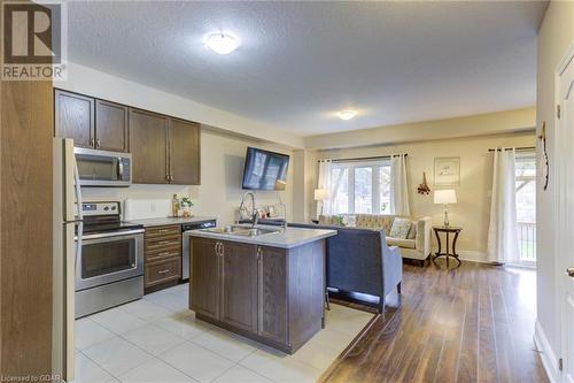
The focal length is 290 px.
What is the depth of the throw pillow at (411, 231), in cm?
535.2
